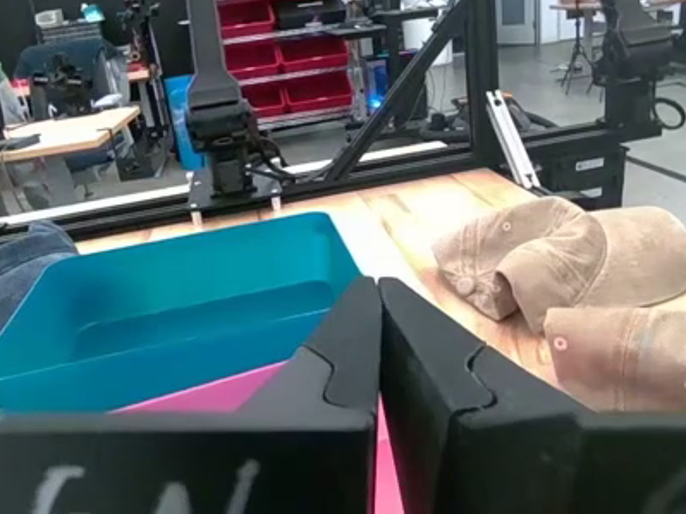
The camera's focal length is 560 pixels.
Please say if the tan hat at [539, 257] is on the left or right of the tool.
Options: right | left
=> right
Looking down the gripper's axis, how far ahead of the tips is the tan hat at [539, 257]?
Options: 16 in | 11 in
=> 11 in
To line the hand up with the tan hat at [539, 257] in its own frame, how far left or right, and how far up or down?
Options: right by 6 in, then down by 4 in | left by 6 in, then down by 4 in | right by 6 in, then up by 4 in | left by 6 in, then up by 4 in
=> right by 6 in, then down by 4 in
